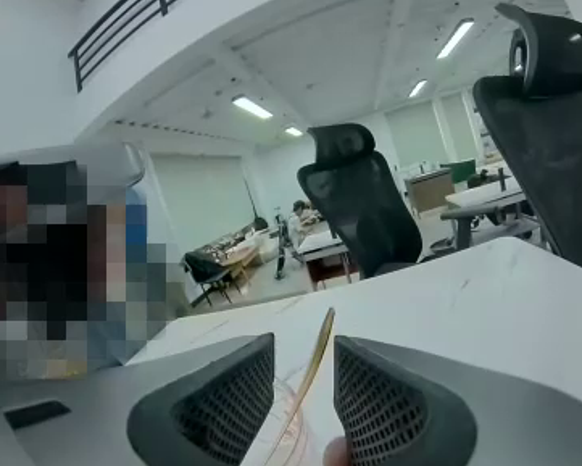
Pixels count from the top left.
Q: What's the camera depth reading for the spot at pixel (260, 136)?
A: 4.93m
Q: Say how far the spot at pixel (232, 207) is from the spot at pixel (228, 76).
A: 2.89m
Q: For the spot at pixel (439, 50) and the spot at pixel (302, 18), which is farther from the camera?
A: the spot at pixel (439, 50)
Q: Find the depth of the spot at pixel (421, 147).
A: 4.64m
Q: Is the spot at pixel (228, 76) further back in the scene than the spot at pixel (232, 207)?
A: nope
